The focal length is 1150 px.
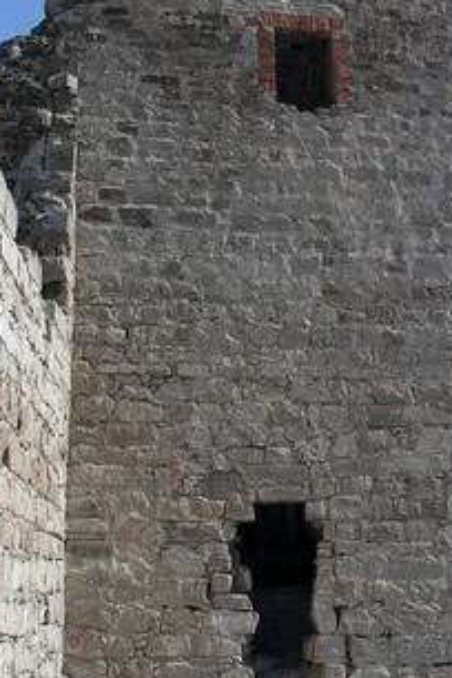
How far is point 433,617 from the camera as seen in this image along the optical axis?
7670 mm

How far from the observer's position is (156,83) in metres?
8.29

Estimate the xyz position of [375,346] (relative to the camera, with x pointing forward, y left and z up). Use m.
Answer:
(8.06, -1.05, -0.05)

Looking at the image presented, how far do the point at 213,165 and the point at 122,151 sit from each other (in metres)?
0.66

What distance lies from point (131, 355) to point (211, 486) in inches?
39.9

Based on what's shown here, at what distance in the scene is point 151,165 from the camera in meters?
8.09

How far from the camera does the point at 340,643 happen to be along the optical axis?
24.7ft

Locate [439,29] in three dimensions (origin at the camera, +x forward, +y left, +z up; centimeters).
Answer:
(897, -169, 245)

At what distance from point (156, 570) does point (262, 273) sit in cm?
215

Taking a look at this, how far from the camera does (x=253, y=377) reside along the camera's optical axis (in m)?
7.81

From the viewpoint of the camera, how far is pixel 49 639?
6.66 metres

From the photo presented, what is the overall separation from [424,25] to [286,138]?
1.61 m

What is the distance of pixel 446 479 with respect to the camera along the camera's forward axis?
26.0 feet

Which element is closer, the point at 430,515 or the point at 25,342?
the point at 25,342

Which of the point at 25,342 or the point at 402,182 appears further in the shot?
the point at 402,182

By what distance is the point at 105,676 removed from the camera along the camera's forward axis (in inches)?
283

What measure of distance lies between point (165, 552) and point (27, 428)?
181 cm

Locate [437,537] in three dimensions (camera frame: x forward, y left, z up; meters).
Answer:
(7.83, -1.42, -1.33)

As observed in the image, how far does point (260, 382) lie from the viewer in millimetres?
7813

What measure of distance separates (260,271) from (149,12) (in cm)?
216

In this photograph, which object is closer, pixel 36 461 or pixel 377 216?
pixel 36 461
